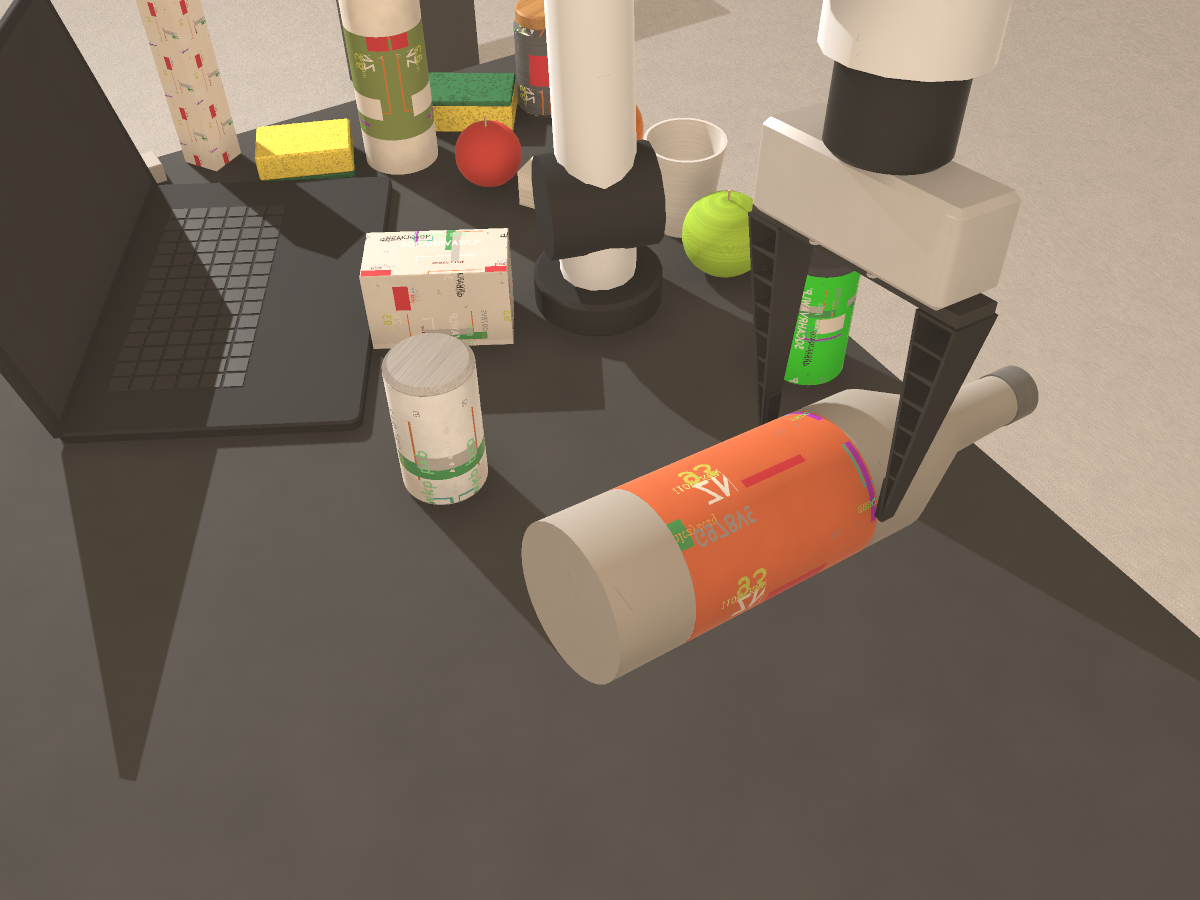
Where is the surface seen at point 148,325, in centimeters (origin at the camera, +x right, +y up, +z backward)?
(-39.7, 10.9, -100.3)

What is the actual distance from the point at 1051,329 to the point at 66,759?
191.9 cm

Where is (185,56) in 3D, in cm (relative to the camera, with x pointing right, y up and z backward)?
(-40.1, 38.1, -110.5)

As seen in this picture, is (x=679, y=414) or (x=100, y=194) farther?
(x=100, y=194)

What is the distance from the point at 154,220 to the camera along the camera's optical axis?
111.5 centimetres

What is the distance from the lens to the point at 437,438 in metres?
0.82

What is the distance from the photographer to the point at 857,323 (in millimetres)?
2182

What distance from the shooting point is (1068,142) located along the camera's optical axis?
2.62 meters

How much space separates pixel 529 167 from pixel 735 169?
1.52m

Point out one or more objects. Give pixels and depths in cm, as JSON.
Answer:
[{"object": "cup", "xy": [686, 175], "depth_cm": 104.6}]

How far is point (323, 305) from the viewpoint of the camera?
3.352 ft

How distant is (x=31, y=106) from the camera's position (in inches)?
37.65

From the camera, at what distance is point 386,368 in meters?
0.80

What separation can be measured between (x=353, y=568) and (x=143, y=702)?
0.542ft

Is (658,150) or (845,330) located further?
(658,150)

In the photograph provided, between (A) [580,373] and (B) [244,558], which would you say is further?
(A) [580,373]

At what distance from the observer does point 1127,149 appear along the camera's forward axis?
2.60 metres

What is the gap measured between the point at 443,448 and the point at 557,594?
0.34m
